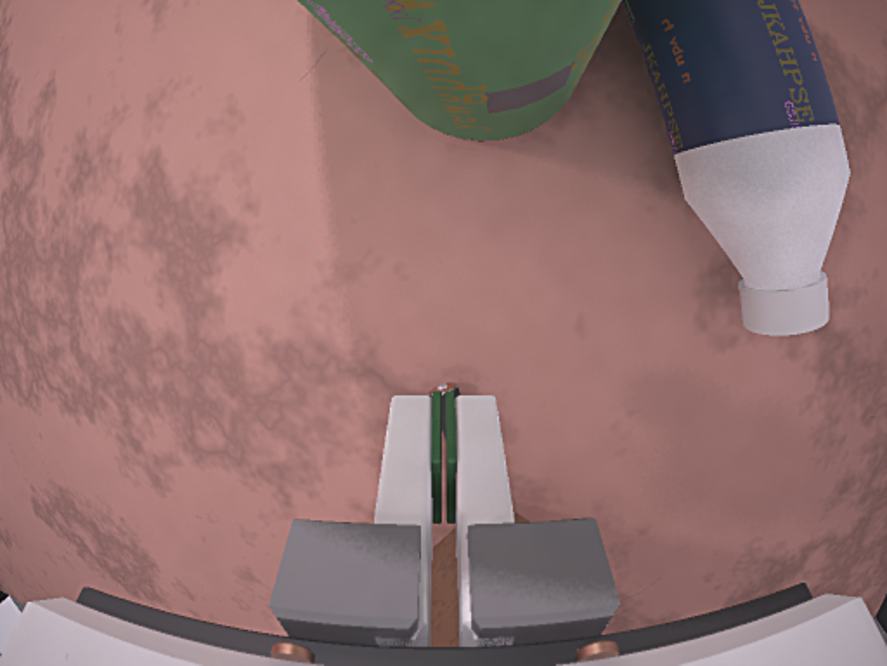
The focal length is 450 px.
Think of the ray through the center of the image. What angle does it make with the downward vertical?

16°

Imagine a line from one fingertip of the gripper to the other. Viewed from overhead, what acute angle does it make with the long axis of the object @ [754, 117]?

74°

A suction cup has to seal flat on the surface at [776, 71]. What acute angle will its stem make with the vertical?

10°

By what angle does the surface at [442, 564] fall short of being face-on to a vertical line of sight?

90°

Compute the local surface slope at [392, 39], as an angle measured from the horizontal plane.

90°

